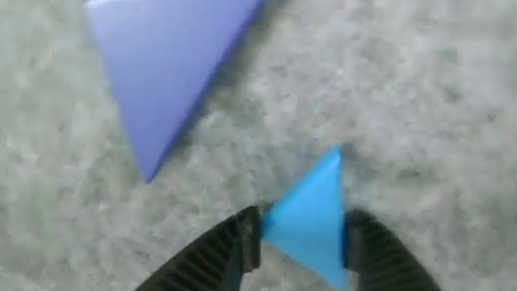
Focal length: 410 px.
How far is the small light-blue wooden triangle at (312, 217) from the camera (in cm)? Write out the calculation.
True size: about 2.3 cm
Endpoints: (262, 219), (342, 217)
Size in pixels = sqrt((342 - 262)^2 + (219 - 217)^2) = 80 px
Depth = focal length * true size / size in pixels = 410 * 2.3 / 80 = 11.8 cm
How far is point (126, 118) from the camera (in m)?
0.105
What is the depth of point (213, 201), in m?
0.123
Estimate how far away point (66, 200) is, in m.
0.126
